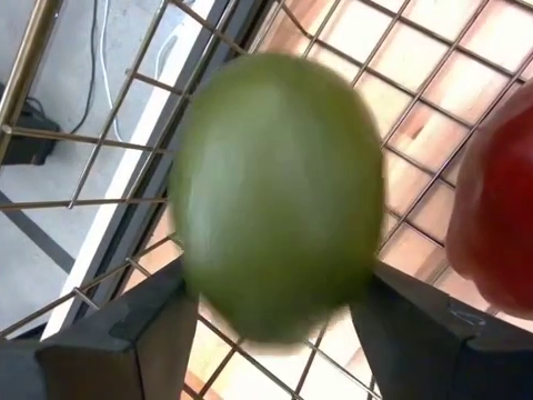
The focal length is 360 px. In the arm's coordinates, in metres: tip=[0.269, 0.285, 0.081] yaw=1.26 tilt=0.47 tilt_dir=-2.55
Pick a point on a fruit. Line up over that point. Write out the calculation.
Fruit: pixel (275, 189)
Spot straight below the gripper: (273, 265)
Offset right in the picture ≈ 0.013 m
Offset up in the picture ≈ 0.024 m
Picture right, in the arm's axes = (cos(yaw), sin(yaw)) = (cos(1.26), sin(1.26)) = (0.306, 0.952)
Picture up, in the arm's axes = (-sin(yaw), cos(yaw)) = (-0.952, 0.306)
Move = offset right * picture right + offset up * picture up = 0.013 * (0.306, 0.952) + 0.024 * (-0.952, 0.306) = (-0.019, 0.020) m
Goal = tip + move = (0.269, 0.285) + (-0.019, 0.020) = (0.250, 0.305) m
Distance to move = sqrt((-0.019)^2 + 0.020^2) = 0.028 m
Lined up before the move (within 0.02 m)? 0.028 >= 0.02, so no
